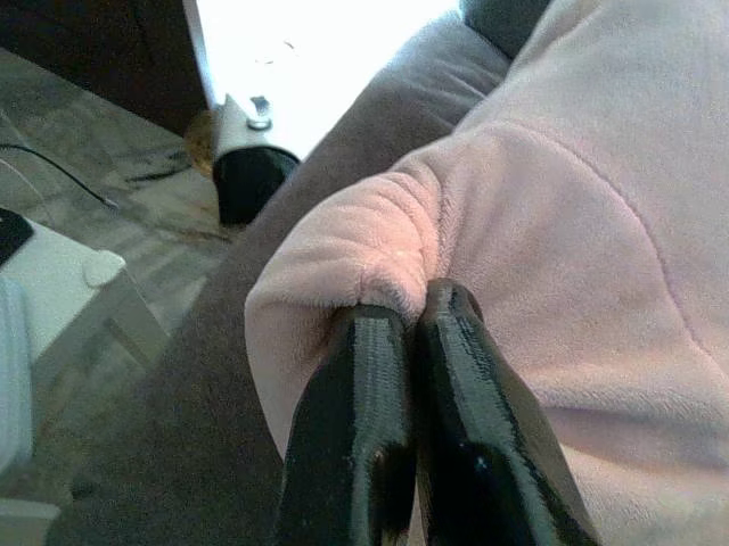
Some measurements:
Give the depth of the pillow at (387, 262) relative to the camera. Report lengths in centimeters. Approx. 9 cm.
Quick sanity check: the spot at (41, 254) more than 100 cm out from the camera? No.
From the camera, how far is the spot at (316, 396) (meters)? Approx. 0.06 m.
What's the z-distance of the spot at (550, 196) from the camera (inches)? Approx. 5 in.
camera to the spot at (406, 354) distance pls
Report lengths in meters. Approx. 0.07 m.
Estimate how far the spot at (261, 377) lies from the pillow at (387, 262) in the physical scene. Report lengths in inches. Approx. 2 in.
